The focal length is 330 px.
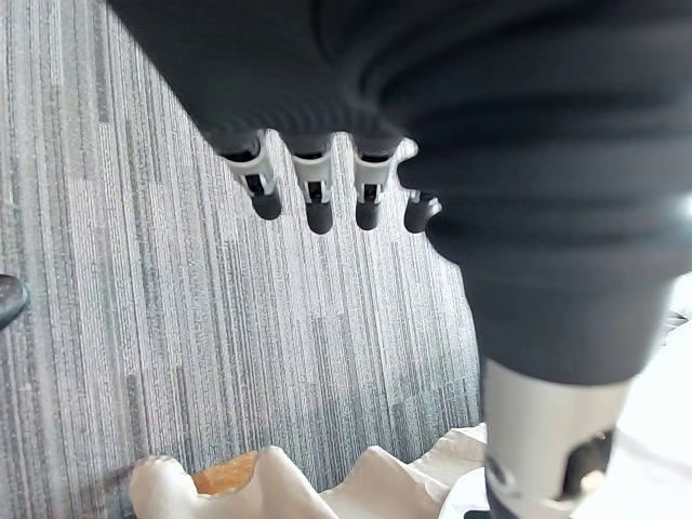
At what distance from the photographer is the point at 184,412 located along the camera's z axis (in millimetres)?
558

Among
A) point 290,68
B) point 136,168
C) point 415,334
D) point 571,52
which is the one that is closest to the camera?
point 571,52

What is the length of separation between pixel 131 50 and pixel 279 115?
27.75 inches

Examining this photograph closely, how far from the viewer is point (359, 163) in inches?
5.00

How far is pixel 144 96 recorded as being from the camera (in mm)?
570

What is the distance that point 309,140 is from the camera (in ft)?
0.310

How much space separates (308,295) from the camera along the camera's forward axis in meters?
0.717

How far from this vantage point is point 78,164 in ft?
1.672

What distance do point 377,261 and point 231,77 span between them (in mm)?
781

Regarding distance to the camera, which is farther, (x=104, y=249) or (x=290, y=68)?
(x=104, y=249)

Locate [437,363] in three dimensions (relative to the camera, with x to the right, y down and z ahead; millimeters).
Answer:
(231, 270, 936)

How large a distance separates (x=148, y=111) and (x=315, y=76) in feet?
2.183

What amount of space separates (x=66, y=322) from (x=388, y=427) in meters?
0.679

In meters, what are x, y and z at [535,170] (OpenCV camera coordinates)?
(0.025, -0.014, 0.046)

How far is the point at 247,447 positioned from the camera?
61.1 cm

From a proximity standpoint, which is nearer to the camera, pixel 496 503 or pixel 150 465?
pixel 496 503

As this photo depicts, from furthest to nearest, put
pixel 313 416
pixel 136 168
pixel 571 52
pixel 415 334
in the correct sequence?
pixel 415 334 → pixel 313 416 → pixel 136 168 → pixel 571 52

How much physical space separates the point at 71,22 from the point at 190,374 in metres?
0.609

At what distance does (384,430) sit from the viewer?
800 mm

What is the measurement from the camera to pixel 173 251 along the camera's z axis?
573 millimetres

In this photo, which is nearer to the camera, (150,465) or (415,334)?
(150,465)

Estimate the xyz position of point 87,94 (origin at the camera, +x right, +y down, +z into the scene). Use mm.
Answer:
(-432, -280, 524)

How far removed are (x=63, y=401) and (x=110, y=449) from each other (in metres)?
0.099
